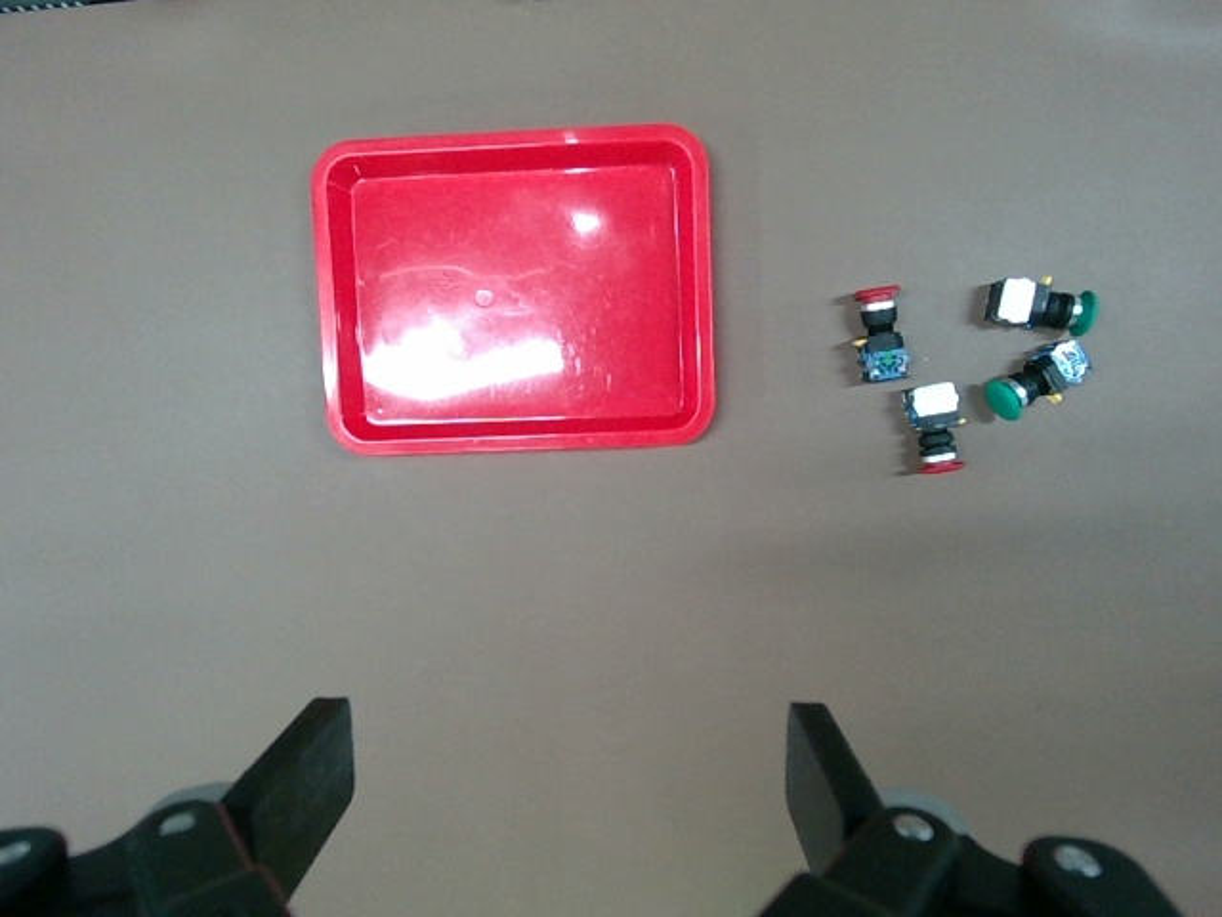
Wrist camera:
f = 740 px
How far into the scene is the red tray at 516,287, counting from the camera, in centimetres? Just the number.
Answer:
64.9
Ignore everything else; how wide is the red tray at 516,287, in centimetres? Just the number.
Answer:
33.0
